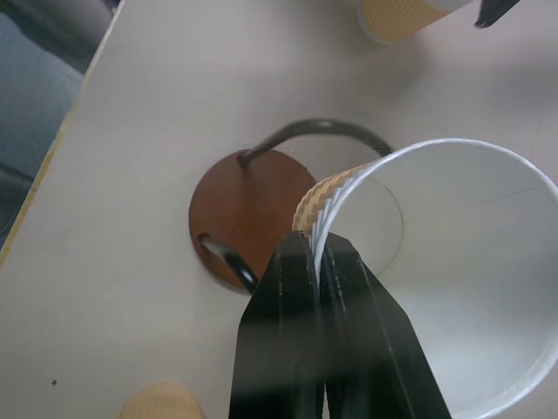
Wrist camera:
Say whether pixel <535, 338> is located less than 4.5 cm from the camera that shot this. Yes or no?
no
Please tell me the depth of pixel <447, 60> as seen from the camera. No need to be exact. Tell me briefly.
32 cm.
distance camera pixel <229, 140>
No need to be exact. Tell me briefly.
26 cm.
